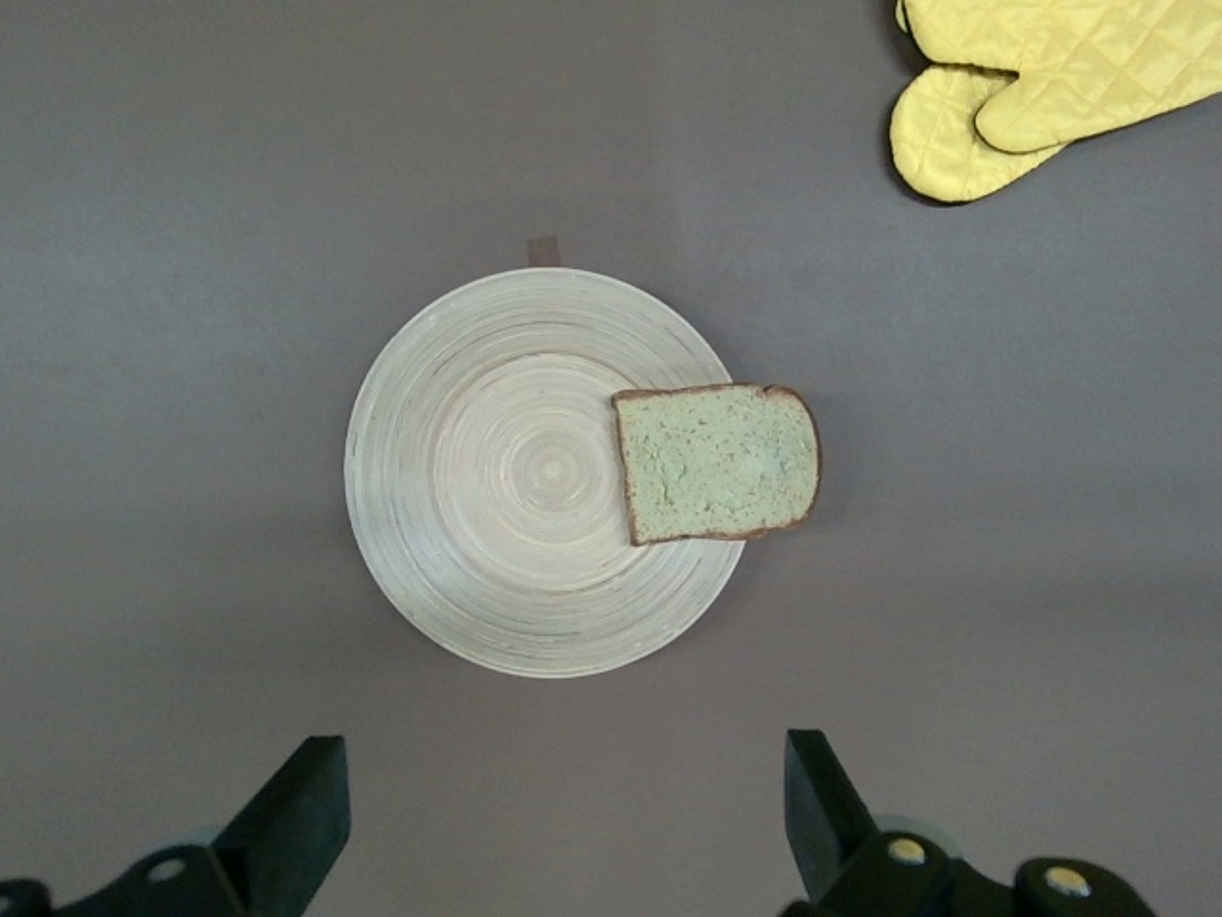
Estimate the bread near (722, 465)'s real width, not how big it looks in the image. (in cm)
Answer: Approximately 13.9 centimeters.
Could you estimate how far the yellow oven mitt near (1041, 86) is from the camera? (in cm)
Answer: Depth: 51.9 centimeters.
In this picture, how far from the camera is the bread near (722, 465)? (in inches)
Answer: Estimated at 20.7 inches.
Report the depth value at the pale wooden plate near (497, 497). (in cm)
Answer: The depth is 56.9 centimeters.
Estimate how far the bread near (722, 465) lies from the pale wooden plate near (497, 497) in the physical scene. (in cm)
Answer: Roughly 17.4 centimeters in a straight line.
